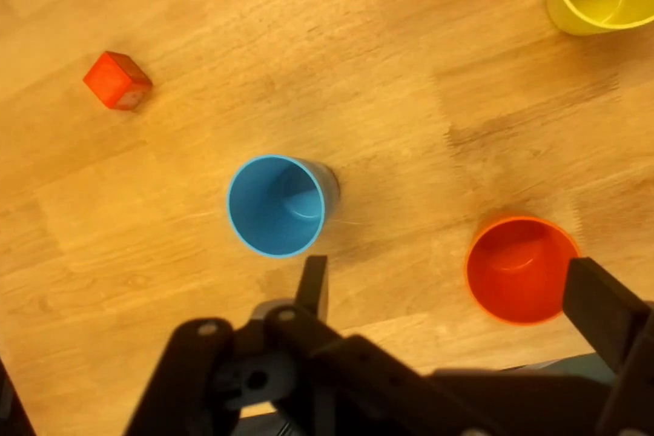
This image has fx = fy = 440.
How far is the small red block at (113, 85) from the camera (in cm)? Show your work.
Physical size: about 4.7 cm
Opposite edges: (99, 100), (135, 63)
Apparent size = sqrt((135 - 99)^2 + (100 - 63)^2) = 52 px
Distance from the camera = focal length * physical size / apparent size = 440 * 4.7 / 52 = 39.8 cm
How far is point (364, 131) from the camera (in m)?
0.386
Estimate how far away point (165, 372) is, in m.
0.093
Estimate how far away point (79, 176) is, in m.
0.454
